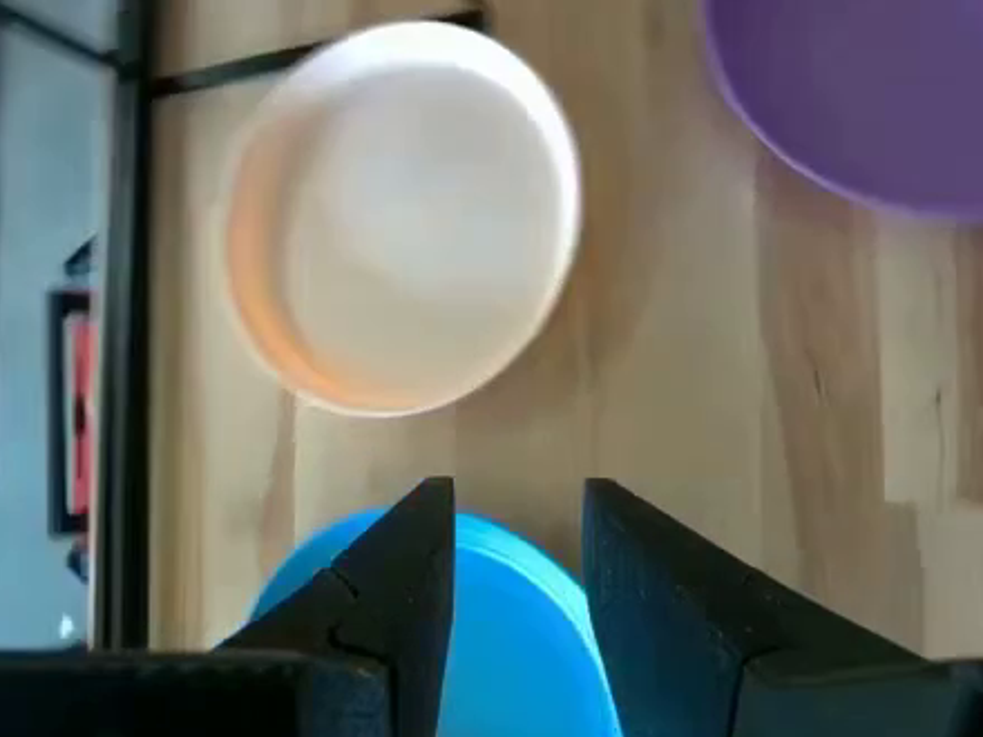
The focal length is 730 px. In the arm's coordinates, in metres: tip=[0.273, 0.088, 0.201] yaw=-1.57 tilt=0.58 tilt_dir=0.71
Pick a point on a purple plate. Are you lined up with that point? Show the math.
Purple plate: at (959, 97)
Where the gripper would land: (684, 469)
Error right in the image: about 0.105 m
Error up in the image: about 0.141 m
Image right, in the arm's axes = (cos(yaw), sin(yaw)) = (cos(-1.57), sin(-1.57)) = (0.001, -1.000)
Image up, in the arm's axes = (-sin(yaw), cos(yaw)) = (1.000, 0.001)
Move = error right * image right + error up * image up = 0.105 * (0.001, -1.000) + 0.141 * (1.000, 0.001) = (0.141, -0.105) m
New position = tip + move = (0.273, 0.088) + (0.141, -0.105) = (0.414, -0.017) m
Length of the move = sqrt(0.141^2 + (-0.105)^2) = 0.176 m
Lined up (within 0.02 m)? 0.176 >= 0.02, so no
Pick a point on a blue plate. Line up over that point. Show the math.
Blue plate: at (528, 726)
Where the gripper would land: (684, 469)
Error right in the image: about -0.068 m
Error up in the image: about -0.113 m
Image right, in the arm's axes = (cos(yaw), sin(yaw)) = (cos(-1.57), sin(-1.57)) = (0.001, -1.000)
Image up, in the arm's axes = (-sin(yaw), cos(yaw)) = (1.000, 0.001)
Move = error right * image right + error up * image up = -0.068 * (0.001, -1.000) + (-0.113) * (1.000, 0.001) = (-0.113, 0.068) m
New position = tip + move = (0.273, 0.088) + (-0.113, 0.068) = (0.160, 0.156) m
Length of the move = sqrt((-0.113)^2 + 0.068^2) = 0.132 m
Lined up before moving (within 0.02 m)? 0.132 >= 0.02, so no
